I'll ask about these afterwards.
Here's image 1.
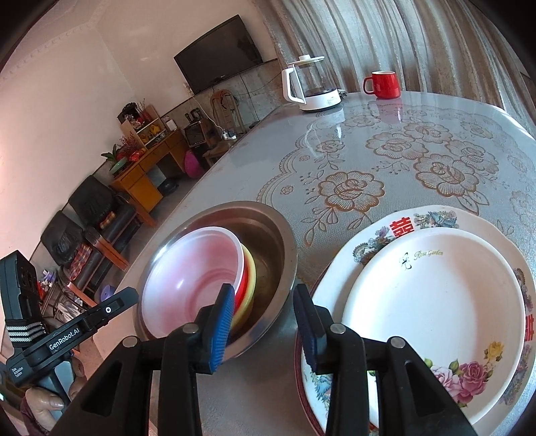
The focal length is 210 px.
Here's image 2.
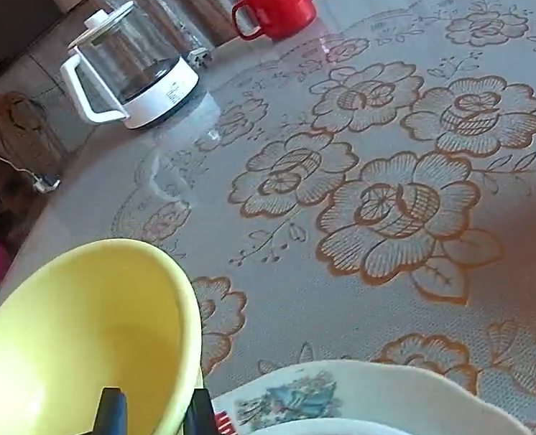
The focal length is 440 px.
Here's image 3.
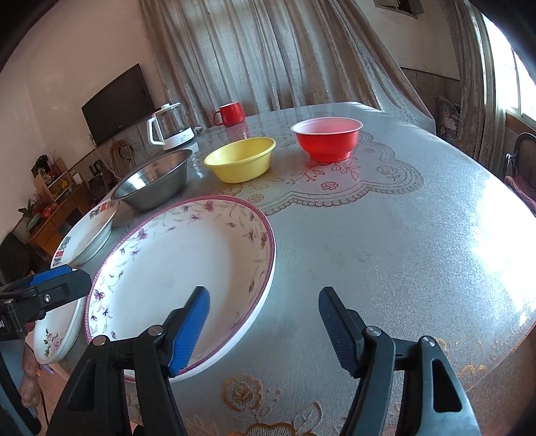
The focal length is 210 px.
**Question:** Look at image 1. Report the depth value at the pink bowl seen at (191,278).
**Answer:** approximately 191 mm

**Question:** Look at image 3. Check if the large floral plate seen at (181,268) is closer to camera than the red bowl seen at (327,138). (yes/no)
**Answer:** yes

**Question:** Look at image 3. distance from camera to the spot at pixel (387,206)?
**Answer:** approximately 191 mm

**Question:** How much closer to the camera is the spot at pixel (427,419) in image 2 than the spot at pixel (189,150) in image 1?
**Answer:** 2388 mm

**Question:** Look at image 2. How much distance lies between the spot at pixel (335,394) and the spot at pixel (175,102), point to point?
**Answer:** approximately 517 mm

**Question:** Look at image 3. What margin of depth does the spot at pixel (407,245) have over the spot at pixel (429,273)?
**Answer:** approximately 26 mm

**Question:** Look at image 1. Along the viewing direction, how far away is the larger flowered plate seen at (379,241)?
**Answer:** approximately 142 mm

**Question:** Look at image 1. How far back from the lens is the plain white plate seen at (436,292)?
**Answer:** approximately 114 mm

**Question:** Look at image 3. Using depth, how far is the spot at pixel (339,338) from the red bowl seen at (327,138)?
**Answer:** approximately 251 mm

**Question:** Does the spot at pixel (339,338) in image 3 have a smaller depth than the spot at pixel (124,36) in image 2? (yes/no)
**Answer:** yes

